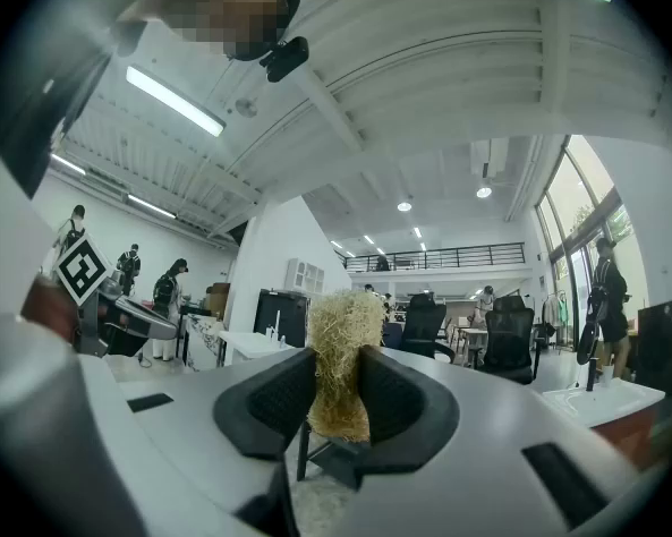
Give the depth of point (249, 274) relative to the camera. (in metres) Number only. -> 2.14
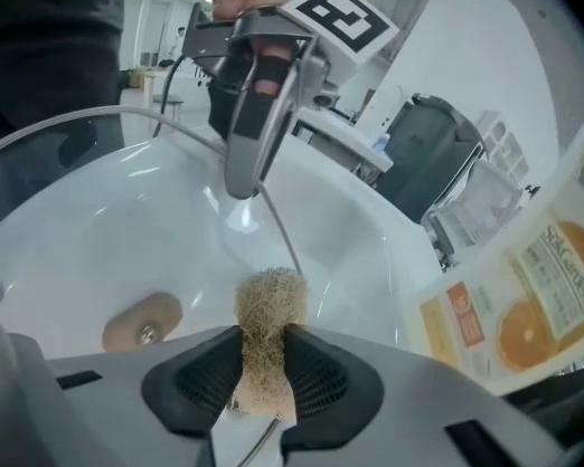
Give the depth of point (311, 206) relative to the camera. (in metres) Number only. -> 0.26
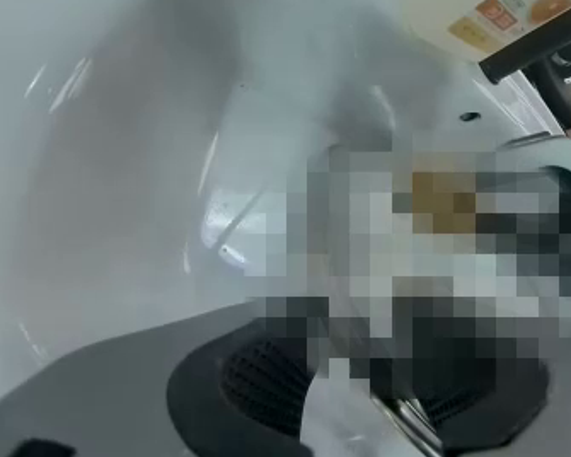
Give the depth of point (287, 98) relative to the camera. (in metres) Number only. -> 0.20
